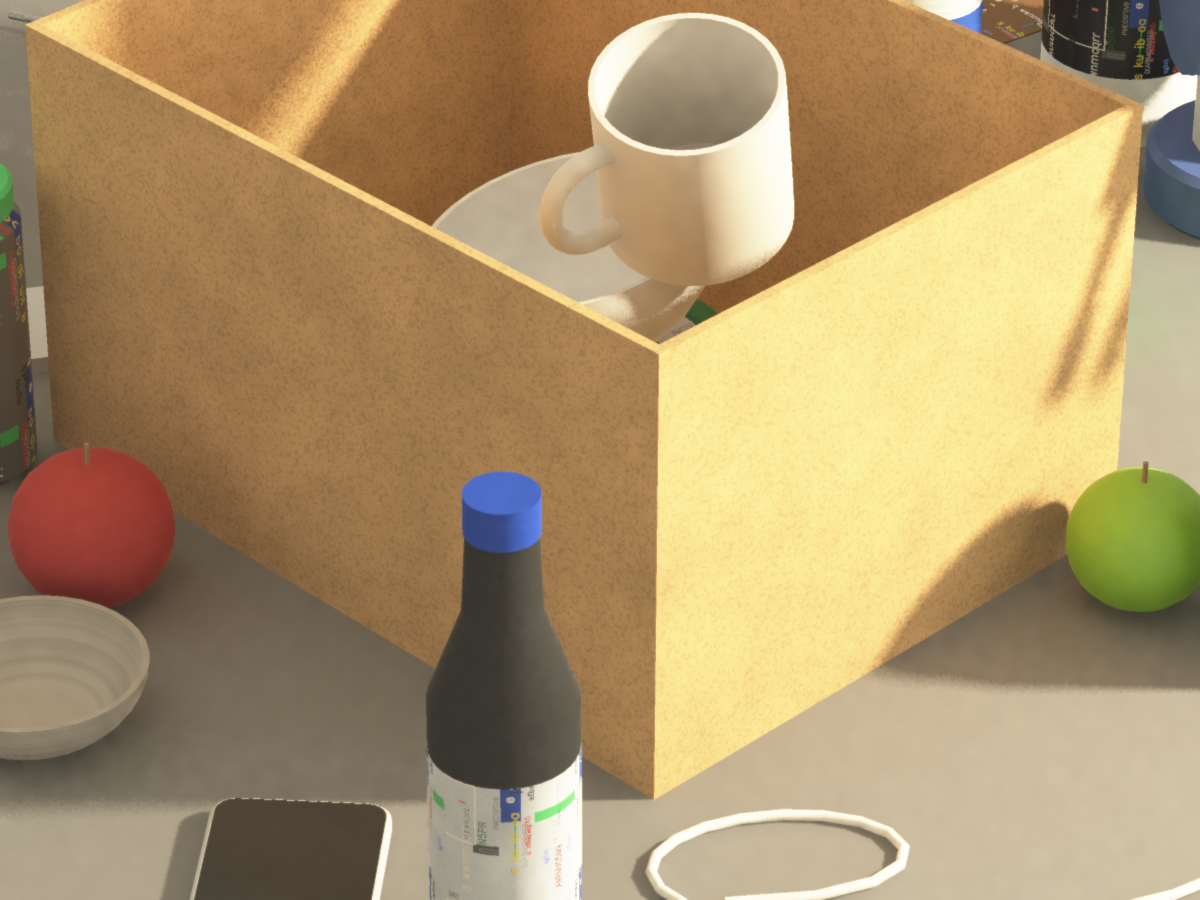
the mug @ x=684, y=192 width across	10 centimetres.
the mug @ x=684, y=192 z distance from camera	205 centimetres.
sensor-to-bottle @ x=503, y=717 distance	181 centimetres.
